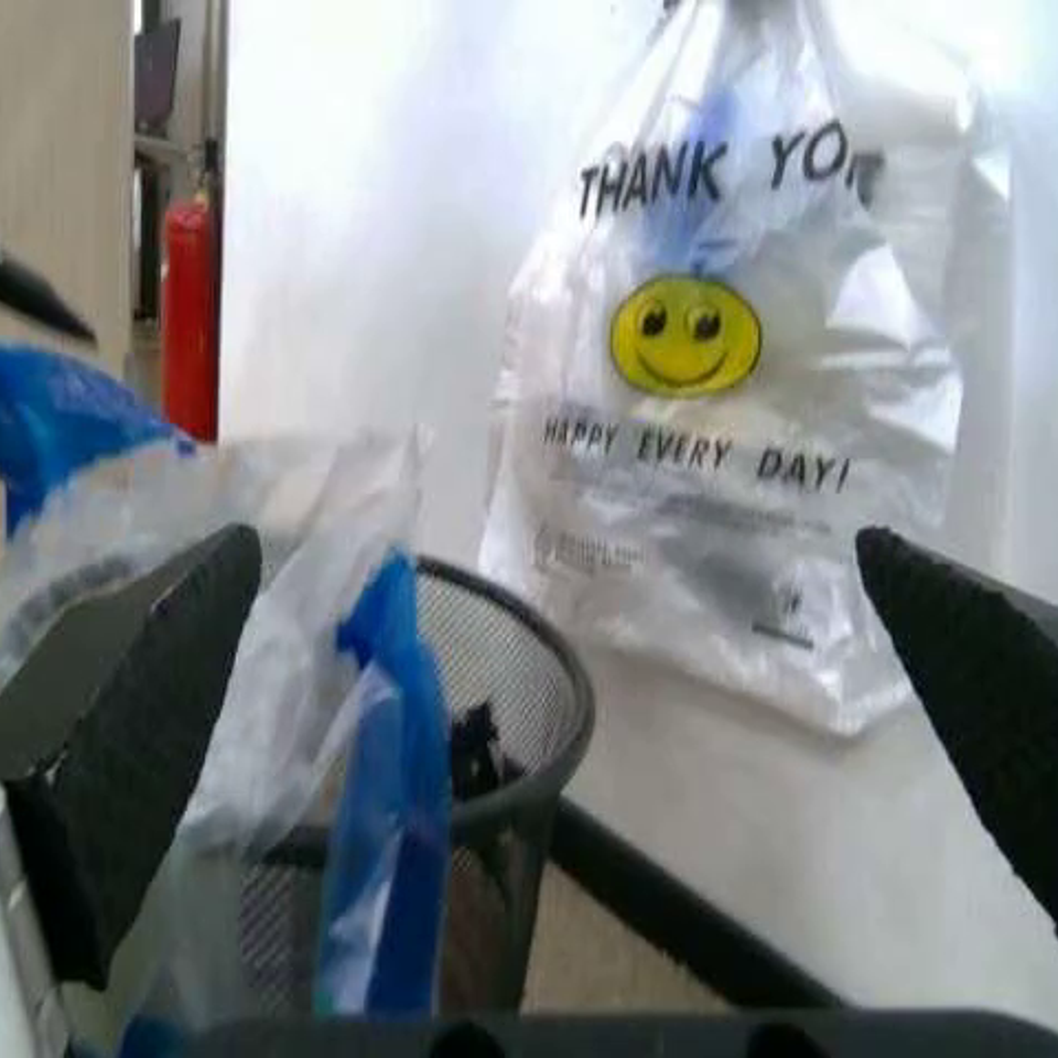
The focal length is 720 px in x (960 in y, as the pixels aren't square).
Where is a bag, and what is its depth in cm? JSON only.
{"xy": [730, 391], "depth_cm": 44.7}
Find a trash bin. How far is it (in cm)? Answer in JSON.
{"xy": [503, 660], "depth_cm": 38.7}
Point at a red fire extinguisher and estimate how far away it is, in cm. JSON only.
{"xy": [190, 252], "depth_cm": 107.6}
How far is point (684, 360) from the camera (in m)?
0.465
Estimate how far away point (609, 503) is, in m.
0.502
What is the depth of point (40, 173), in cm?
205.8
